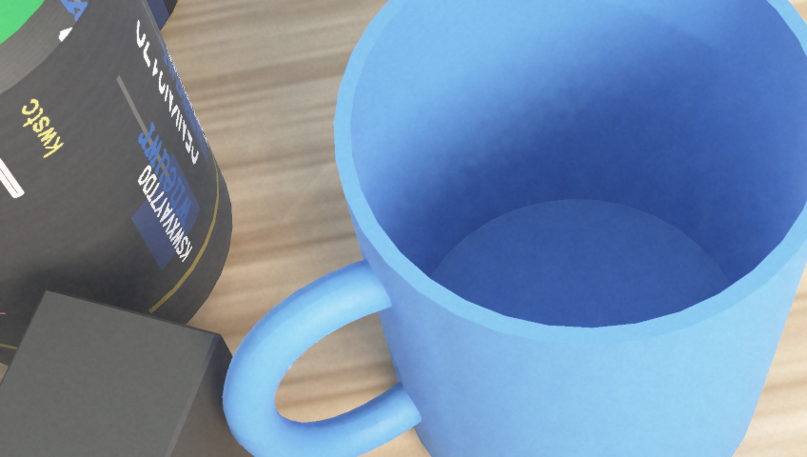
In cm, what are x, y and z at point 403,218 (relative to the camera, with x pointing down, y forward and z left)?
(-0.2, 30.4, 0.0)

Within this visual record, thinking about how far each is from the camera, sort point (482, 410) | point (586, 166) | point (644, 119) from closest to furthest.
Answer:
point (482, 410) < point (644, 119) < point (586, 166)

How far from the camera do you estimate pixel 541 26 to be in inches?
11.15

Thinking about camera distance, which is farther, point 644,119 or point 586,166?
point 586,166

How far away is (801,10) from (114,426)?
0.223 meters

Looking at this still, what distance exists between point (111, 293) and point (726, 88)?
143mm

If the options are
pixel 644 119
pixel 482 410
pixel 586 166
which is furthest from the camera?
pixel 586 166

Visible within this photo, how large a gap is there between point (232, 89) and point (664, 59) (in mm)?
140

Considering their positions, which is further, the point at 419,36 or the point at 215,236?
the point at 215,236

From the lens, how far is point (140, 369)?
26.3 cm

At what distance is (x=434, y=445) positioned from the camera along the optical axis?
0.308 meters

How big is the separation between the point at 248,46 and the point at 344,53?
2.8cm

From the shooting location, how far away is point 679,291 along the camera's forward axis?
0.333 metres

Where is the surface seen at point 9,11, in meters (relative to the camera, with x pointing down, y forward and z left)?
(-0.037, 0.235, 0.068)

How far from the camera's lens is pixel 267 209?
361mm

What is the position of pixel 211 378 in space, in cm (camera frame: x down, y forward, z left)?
(2.9, 26.6, 3.8)

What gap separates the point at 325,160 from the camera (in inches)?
14.42

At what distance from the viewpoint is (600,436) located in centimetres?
25.6

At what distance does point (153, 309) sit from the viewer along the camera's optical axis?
32.5 cm

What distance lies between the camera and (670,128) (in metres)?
0.306

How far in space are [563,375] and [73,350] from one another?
0.098 meters

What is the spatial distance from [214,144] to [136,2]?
0.329 ft
